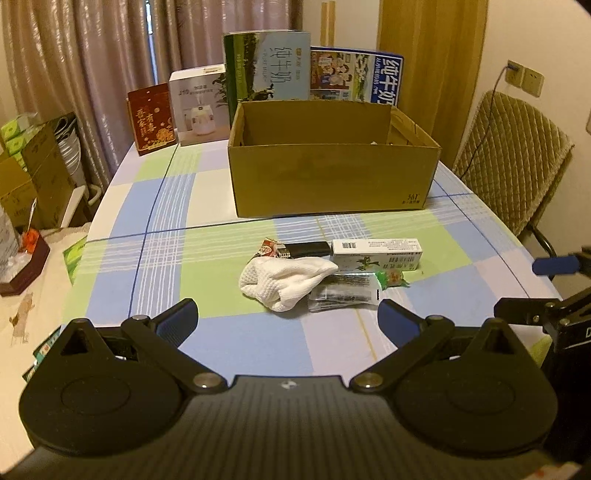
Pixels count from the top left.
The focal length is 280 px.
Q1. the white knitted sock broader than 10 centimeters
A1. Nope.

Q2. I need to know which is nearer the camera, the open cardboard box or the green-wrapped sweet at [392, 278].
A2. The green-wrapped sweet.

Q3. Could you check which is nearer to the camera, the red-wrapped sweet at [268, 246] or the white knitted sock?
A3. The white knitted sock.

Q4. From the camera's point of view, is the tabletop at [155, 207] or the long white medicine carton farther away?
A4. The tabletop.

